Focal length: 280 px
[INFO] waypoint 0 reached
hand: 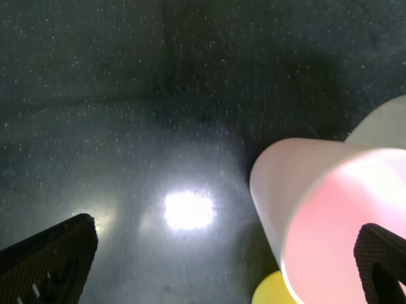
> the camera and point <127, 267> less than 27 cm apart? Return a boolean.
true
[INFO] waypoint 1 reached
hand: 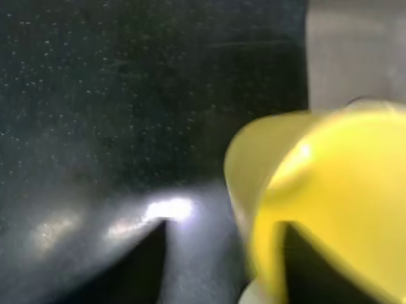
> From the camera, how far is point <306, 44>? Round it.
I'd estimate 16 cm.
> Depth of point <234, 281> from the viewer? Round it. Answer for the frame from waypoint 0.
Approximately 19 cm.
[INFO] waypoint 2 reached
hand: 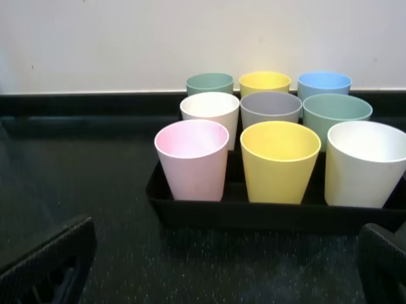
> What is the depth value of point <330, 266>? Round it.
Looks like 24 cm.
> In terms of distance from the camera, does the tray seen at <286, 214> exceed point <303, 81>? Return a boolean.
false
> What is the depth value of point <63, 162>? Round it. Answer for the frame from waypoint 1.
That's 14 cm.
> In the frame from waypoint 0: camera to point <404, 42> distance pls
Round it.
Estimated at 18 cm.
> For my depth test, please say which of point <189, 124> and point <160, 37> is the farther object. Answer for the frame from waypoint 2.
I'd go with point <160, 37>.
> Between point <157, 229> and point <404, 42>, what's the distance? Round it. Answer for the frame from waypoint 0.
Close to 21 cm.
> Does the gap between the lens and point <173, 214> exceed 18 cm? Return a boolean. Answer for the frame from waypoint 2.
true
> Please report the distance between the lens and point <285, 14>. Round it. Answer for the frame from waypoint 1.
Looks like 15 cm.
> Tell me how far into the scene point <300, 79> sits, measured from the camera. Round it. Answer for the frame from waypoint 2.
Roughly 40 cm.
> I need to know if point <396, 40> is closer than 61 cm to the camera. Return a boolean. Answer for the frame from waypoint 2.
true
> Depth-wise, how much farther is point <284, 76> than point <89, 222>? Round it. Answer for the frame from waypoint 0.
Point <284, 76> sits 8 cm further back.
